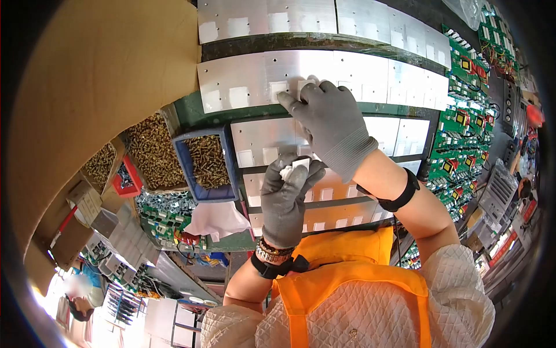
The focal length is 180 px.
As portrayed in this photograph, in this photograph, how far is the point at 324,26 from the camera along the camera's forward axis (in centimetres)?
20.4

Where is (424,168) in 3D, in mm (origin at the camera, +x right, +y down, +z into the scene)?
(386, 1, 351)

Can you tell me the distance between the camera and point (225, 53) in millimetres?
240

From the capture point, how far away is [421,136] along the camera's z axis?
303 millimetres

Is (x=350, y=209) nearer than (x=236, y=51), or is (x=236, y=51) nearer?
(x=236, y=51)

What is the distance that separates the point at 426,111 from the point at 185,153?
535 millimetres

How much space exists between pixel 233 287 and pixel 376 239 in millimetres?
373

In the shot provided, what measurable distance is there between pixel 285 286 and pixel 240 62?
345 millimetres

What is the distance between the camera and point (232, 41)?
23.0 centimetres

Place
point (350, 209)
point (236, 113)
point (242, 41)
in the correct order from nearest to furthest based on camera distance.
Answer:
point (242, 41), point (236, 113), point (350, 209)

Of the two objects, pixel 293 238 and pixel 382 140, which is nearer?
pixel 293 238

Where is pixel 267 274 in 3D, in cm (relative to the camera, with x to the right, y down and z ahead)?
(-1.8, 19.1, 27.9)

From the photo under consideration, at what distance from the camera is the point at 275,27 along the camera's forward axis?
206 millimetres

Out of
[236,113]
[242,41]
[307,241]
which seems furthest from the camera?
[307,241]

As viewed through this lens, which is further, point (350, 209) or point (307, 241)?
point (307, 241)

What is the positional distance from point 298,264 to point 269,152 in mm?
215

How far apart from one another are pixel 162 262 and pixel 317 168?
78.8 centimetres

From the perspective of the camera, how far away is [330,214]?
407 millimetres

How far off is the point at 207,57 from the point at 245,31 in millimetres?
79

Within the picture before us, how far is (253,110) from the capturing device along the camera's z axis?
29.4cm

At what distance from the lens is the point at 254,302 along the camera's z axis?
292mm

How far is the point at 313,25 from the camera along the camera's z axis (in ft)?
0.671

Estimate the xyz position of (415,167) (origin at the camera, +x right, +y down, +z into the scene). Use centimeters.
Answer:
(33.8, -0.1, 34.3)
